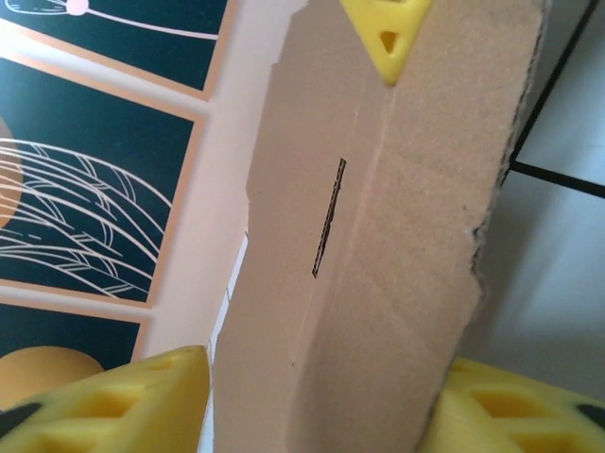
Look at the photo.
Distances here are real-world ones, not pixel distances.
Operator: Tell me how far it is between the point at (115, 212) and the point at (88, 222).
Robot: Roughly 4.1 cm in a straight line.
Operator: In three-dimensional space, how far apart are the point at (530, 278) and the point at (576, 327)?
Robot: Straight line: 2.1 cm.
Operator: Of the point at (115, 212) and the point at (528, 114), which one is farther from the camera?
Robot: The point at (115, 212) lies farther out.
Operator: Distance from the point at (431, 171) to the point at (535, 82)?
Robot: roughly 10.9 cm
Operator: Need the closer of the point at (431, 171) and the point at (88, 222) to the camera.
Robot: Looks like the point at (431, 171).
